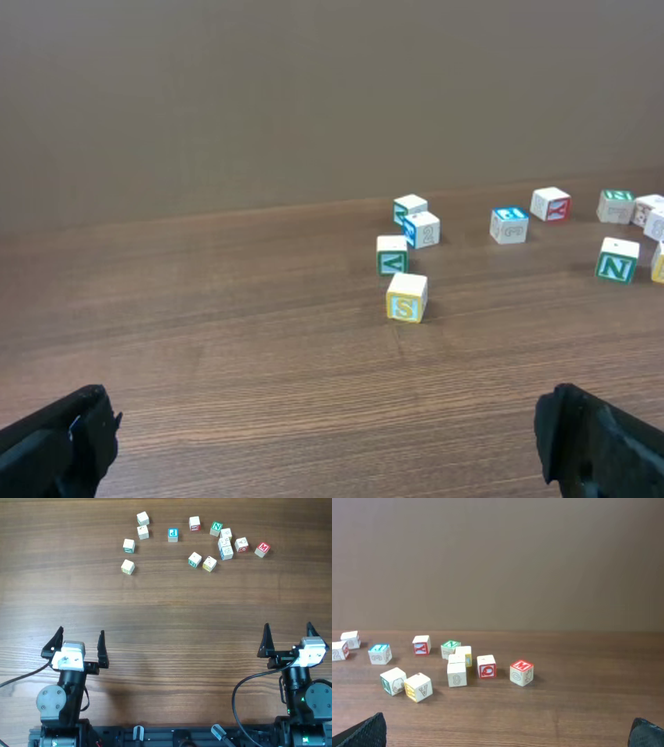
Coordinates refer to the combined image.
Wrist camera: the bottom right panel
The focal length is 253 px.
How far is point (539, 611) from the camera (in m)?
0.61
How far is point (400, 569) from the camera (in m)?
0.57
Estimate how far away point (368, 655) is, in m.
0.52
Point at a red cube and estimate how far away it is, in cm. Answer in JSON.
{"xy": [521, 672], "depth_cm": 41.5}
